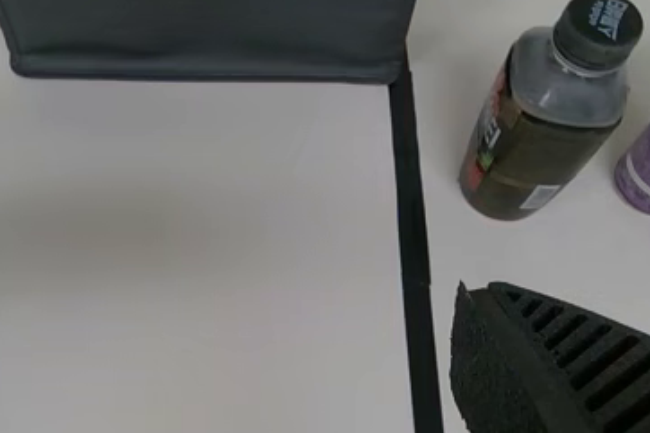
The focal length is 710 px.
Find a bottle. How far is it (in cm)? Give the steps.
Pixel: (557, 97)
Opposite edges: (498, 79), (610, 132)
Span in the image = sqrt((610 - 498)^2 + (132 - 79)^2) = 124 px
True span: about 6.8 cm
Depth = focal length * true span / span in the image = 710 * 6.8 / 124 = 38.9 cm
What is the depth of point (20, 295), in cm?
46.5
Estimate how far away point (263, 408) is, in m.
0.436
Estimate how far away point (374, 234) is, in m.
0.490
